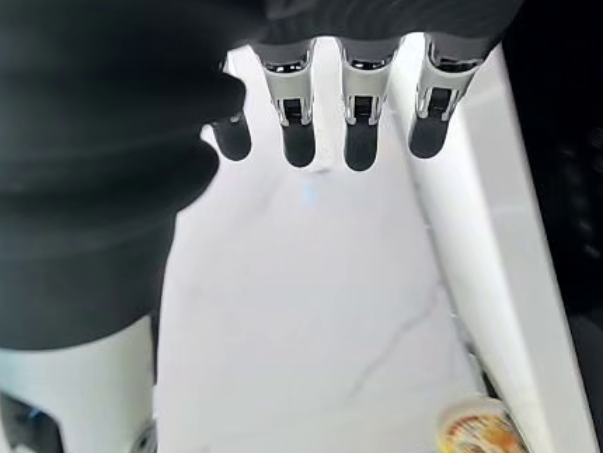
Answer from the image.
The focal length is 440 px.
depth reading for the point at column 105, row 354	6 cm
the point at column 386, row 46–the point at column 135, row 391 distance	10 cm
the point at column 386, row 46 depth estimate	12 cm
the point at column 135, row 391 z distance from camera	7 cm
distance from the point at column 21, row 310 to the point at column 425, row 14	8 cm
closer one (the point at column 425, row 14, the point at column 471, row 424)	the point at column 425, row 14
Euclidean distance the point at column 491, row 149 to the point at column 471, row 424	47 cm
